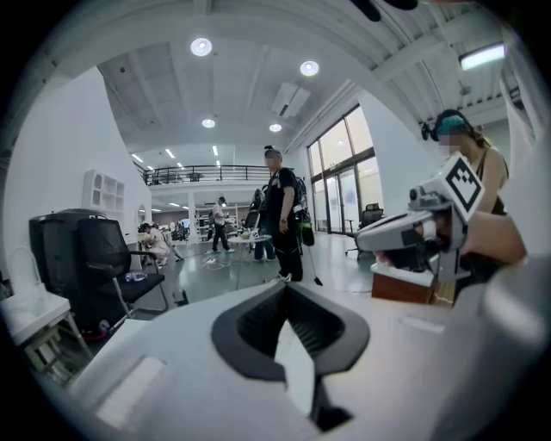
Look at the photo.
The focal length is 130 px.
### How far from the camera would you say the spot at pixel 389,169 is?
248.3 cm

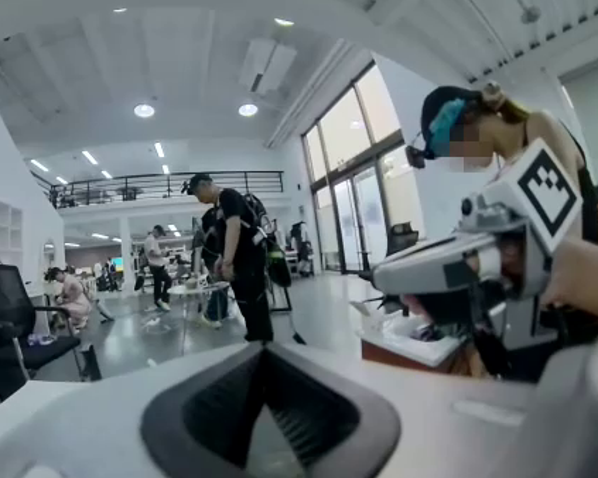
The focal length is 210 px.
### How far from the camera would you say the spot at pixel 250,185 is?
613.5 cm

